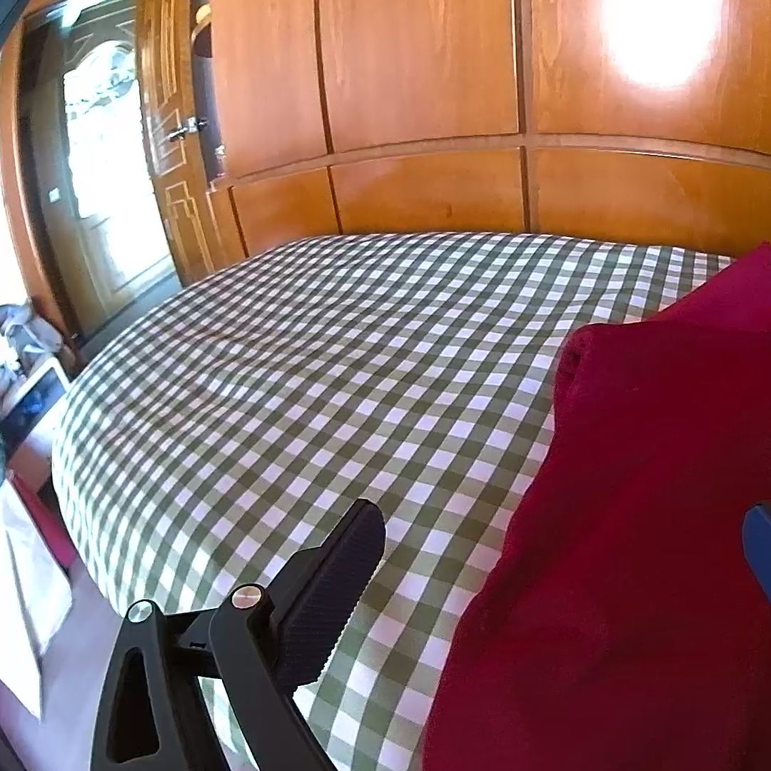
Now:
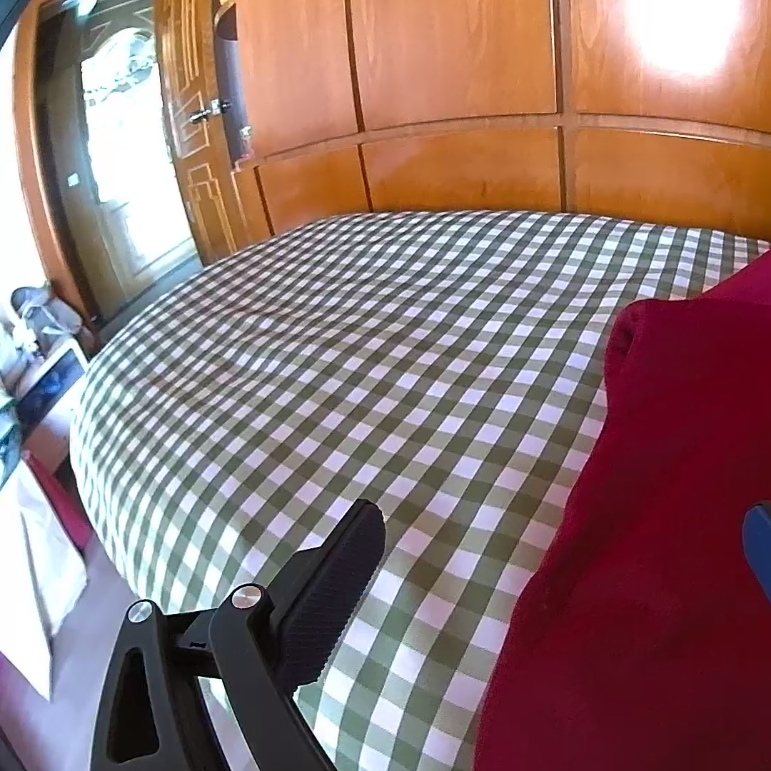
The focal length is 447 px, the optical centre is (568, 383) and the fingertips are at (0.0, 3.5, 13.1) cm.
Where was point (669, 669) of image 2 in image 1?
[602, 688]
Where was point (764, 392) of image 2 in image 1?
[711, 414]
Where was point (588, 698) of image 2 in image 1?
[523, 715]
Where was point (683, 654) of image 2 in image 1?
[616, 674]
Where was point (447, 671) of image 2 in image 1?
[397, 687]
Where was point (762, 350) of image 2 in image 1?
[711, 370]
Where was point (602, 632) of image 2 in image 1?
[538, 652]
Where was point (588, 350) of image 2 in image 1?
[540, 374]
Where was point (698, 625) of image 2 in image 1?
[633, 645]
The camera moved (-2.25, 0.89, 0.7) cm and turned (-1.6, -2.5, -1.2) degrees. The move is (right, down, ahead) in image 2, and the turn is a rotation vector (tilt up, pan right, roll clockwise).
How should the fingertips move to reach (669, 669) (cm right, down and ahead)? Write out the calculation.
In image 1: (602, 688)
Lens distortion: too large to triangulate
Depth: about 15.0 cm
Right of the camera: about 4.1 cm
Down from the camera: about 11.5 cm
From the fingertips = (right, down, depth) - fingertips = (4.1, 11.5, 15.0) - (0.0, 3.5, 13.1) = (4.1, 8.0, 1.9) cm
If I closed now, would that point be between the fingertips? no
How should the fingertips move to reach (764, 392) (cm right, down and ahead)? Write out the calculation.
In image 1: (711, 414)
Lens distortion: too large to triangulate
Depth: about 27.5 cm
Right of the camera: about 13.0 cm
Down from the camera: about 0.6 cm
From the fingertips = (right, down, depth) - fingertips = (13.0, 0.6, 27.5) - (0.0, 3.5, 13.1) = (13.0, -2.9, 14.4) cm
If I closed now, would that point be between the fingertips? no
